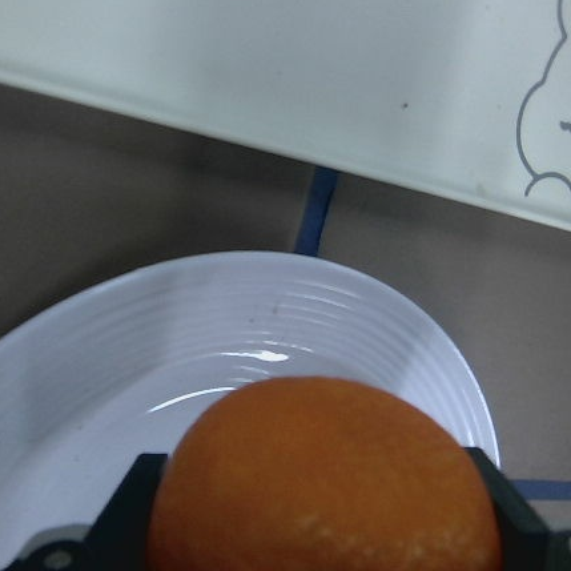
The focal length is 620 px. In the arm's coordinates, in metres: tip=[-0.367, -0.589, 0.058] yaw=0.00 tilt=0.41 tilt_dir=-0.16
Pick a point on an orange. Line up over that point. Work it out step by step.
Orange: at (324, 478)
Going straight down, the gripper lands at: (231, 400)
Gap right in the picture ≈ -0.009 m (measured in the arm's xy plane; from this camera angle, the point appears right of the landing spot)
Gap up in the picture ≈ 0.014 m (measured in the arm's xy plane; from this camera angle, the point appears below the landing spot)
Picture right, in the arm's axes = (cos(yaw), sin(yaw)) = (cos(0.00), sin(0.00)) = (1.000, 0.000)
Picture up, in the arm's axes = (-sin(yaw), cos(yaw)) = (0.000, 1.000)
Move = gap right × picture right + gap up × picture up = -0.009 × (1.000, 0.000) + 0.014 × (0.000, 1.000) = (-0.009, 0.014) m
New position = tip + move = (-0.367, -0.589) + (-0.009, 0.014) = (-0.376, -0.575) m
Distance to move = √((-0.009)² + 0.014²) = 0.017 m
Already lined up (within 0.02 m)? 0.017 < 0.02, so yes
